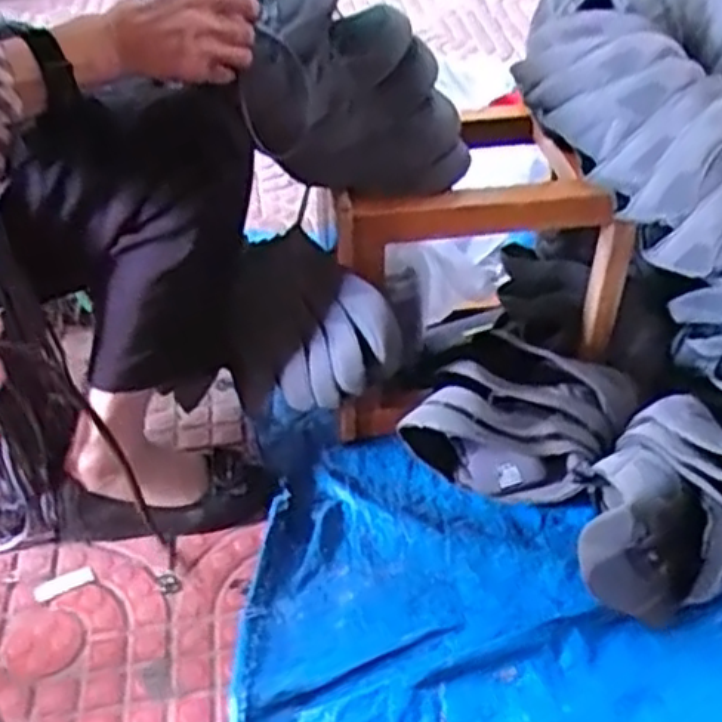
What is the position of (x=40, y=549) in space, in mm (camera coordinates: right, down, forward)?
(-331, 196, 945)

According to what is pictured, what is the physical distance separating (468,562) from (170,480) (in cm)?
33.0

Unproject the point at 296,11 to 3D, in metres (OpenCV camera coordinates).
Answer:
(-0.057, -0.312, 0.811)

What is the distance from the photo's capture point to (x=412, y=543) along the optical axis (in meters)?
0.954

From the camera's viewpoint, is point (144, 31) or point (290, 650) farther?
point (290, 650)

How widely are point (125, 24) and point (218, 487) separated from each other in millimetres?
487

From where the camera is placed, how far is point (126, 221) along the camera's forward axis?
2.581ft

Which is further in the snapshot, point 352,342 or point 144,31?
point 352,342

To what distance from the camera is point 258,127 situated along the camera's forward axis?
819 millimetres

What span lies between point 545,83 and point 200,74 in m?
0.341

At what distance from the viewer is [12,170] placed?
73.2 centimetres

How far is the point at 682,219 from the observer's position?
0.820 m

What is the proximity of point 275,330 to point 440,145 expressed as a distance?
0.246 m

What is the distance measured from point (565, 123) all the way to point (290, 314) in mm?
331

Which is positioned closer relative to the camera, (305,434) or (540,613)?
(540,613)

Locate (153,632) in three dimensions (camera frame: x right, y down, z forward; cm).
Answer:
(-20.0, 26.2, 87.5)

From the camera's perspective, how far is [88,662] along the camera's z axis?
0.848m

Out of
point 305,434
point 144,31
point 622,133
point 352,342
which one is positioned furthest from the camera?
point 305,434

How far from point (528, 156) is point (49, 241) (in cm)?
61.0

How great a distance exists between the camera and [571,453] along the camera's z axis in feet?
2.987

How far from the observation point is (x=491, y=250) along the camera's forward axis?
1.225m

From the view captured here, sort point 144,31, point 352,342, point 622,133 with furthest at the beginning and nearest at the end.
1. point 352,342
2. point 622,133
3. point 144,31

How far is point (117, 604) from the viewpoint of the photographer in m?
0.906
